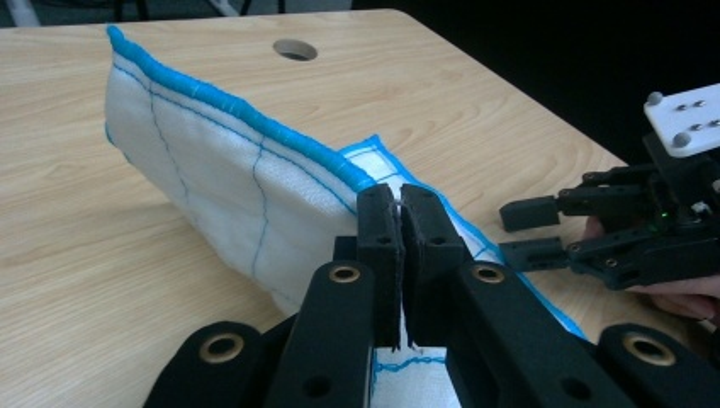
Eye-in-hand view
> Point (109, 298) — depth? Round it. Tell me briefly.
About 7 inches from the camera.
> Need the farther of point (389, 296) and point (646, 216) from the camera. Answer in a sentence.
That's point (646, 216).
> Point (610, 70) and point (401, 135): which of them is farther from the lens? Tell me briefly.
Point (610, 70), I'd say.
> From where this photo was taken, how far away is point (68, 204)? Round it. Tell me briefly.
9 inches, roughly.
